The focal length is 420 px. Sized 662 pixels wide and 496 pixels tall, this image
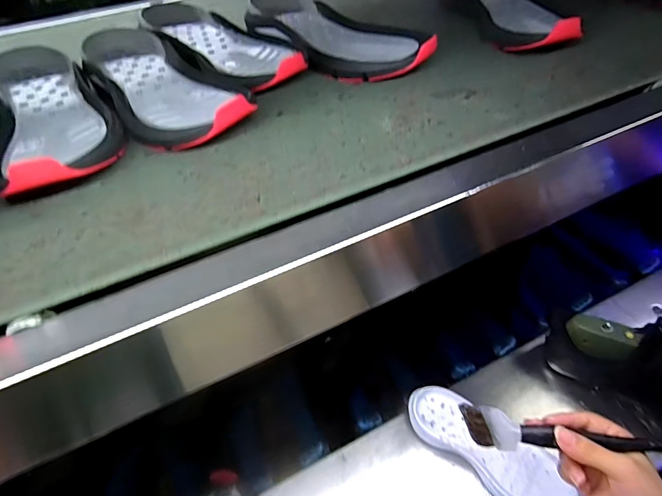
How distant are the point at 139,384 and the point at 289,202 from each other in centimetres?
42.4

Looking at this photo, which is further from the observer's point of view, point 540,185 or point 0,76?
point 540,185

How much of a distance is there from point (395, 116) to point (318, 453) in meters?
0.51

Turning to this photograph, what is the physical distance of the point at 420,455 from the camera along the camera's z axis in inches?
22.95

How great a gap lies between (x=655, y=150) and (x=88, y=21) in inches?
44.01

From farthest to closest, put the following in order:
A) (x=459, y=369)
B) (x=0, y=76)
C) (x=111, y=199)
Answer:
(x=459, y=369) → (x=0, y=76) → (x=111, y=199)

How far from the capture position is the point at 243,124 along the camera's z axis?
1.561ft

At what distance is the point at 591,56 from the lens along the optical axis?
52.5 centimetres

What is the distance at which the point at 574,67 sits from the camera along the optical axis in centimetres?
49.8

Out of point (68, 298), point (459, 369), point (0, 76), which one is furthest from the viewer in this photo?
point (459, 369)

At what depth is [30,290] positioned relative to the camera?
33.0 cm

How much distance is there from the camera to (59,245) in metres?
0.37

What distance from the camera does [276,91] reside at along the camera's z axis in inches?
20.19

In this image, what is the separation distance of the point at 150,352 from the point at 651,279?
881mm

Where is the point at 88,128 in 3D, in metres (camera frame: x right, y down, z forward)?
(-0.252, -0.125, 0.465)

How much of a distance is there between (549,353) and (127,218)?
61.7 centimetres

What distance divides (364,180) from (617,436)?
0.31m

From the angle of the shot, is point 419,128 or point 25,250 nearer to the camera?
point 25,250

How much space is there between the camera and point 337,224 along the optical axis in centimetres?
33.7

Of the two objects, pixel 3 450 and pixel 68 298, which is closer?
pixel 68 298

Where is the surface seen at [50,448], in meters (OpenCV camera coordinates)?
(-0.338, 0.243, 0.539)

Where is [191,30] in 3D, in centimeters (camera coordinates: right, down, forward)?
(-20.0, -31.6, 62.9)

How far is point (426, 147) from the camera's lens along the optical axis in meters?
0.41
